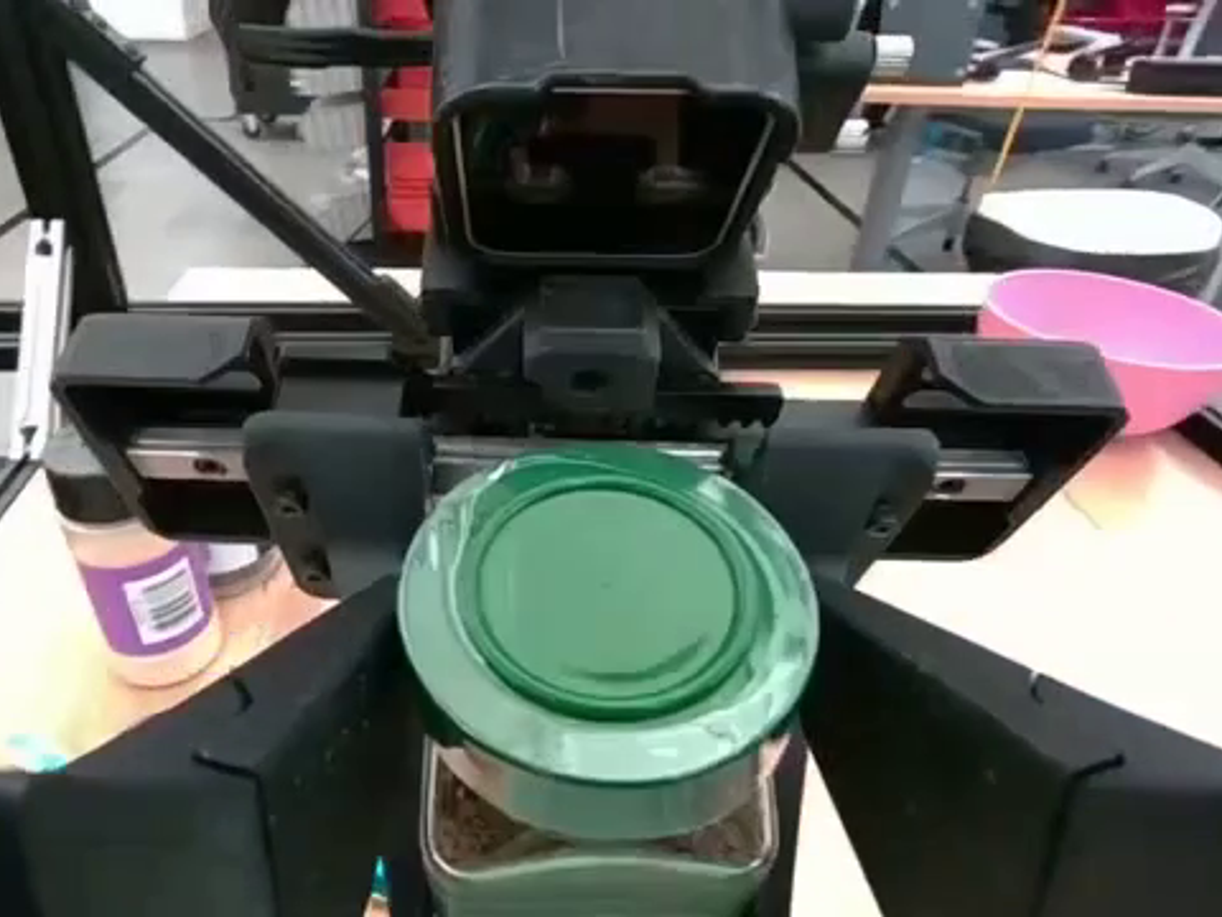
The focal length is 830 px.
> With view-space z negative in front of the camera, would the lid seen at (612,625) or the black cap seen at (92,505) have a z of greater magnitude? Answer the lid or the black cap seen at (92,505).
the black cap
> If the lid is to end up where the black cap seen at (92,505) is now, must it go right or left in the camera view?
left
> If both were the same real size, which would look bigger in the photo: the lid or the black cap seen at (92,505)?
the lid
